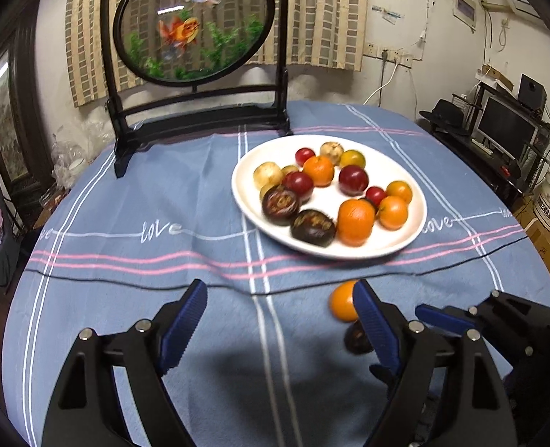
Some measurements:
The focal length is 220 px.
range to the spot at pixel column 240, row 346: 15.6 centimeters
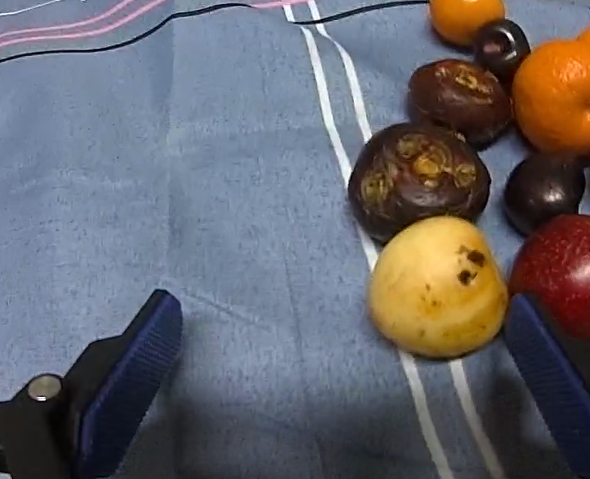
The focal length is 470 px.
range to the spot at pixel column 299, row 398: 12.5 centimeters
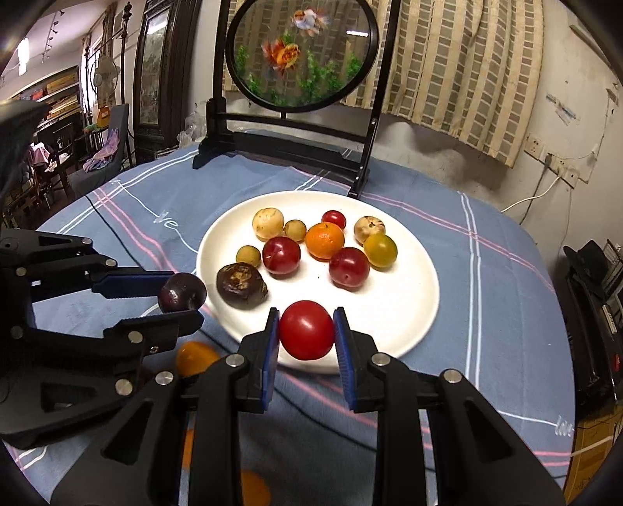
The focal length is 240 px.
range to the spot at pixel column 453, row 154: 80.3 centimeters
